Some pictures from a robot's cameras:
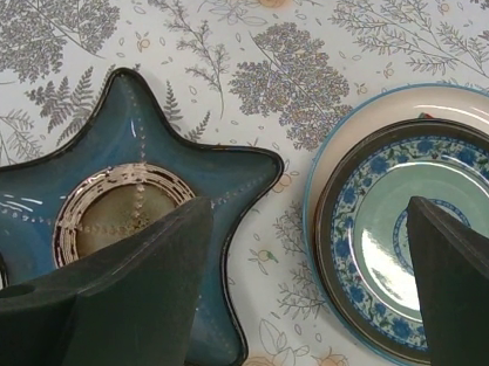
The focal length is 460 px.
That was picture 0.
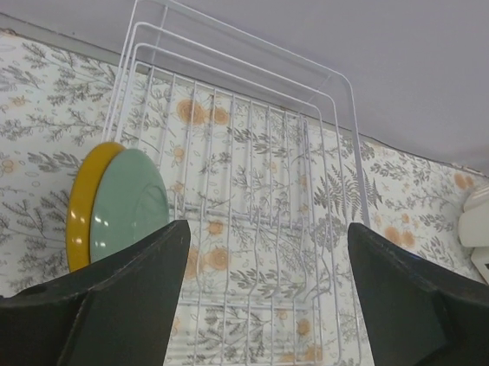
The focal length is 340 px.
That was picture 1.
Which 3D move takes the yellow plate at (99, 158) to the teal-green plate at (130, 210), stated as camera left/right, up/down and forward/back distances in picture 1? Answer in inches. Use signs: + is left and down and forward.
[-0.7, 1.6, 0.7]
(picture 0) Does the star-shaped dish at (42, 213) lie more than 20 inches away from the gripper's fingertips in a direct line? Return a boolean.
false
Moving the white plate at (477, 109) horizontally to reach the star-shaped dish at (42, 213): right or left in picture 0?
left
